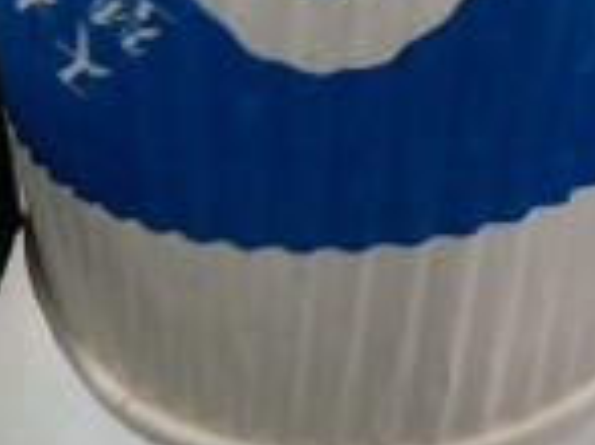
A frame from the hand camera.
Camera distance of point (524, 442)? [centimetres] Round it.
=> Maybe 9 centimetres.
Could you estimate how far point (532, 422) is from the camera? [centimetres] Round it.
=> Around 9 centimetres.
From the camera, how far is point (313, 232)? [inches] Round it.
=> About 3 inches from the camera.
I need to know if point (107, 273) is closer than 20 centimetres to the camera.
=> yes
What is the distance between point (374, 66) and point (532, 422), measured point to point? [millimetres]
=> They're about 40 millimetres apart.
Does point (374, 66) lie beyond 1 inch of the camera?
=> yes
